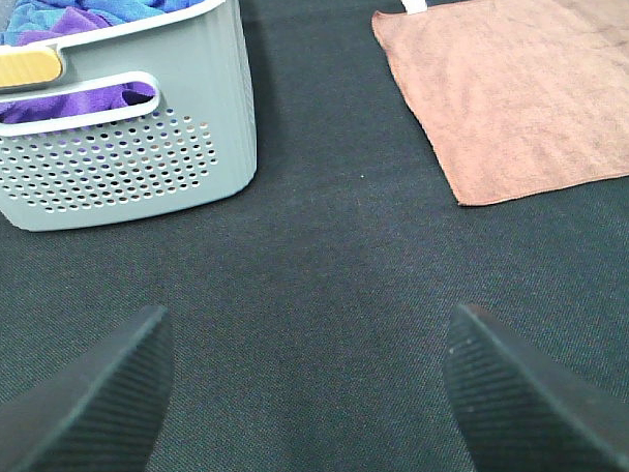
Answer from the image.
How far does the camera sit from the spot at pixel (x=53, y=421)?
[A] 4.5 centimeters
[B] 7.3 centimeters
[C] 11.9 centimeters
B
I'd like to know the distance between the spot at pixel (x=549, y=72) and the spot at pixel (x=30, y=10).
[A] 33.8 centimeters
[B] 54.6 centimeters
B
How much distance separates the camera from the spot at pixel (x=549, y=72)?
[A] 56.1 centimeters
[B] 30.8 centimeters
[C] 102.1 centimeters
A
